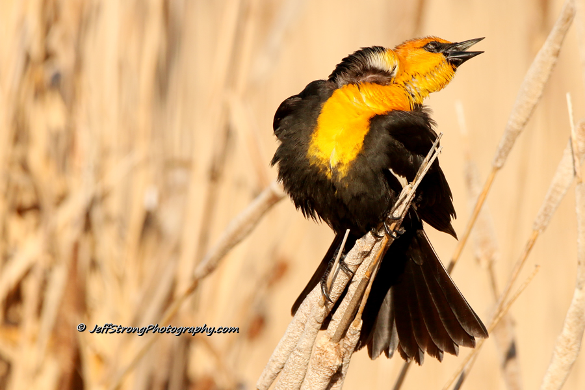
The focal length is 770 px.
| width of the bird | 8.3 cm |
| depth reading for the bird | 41.2 cm |
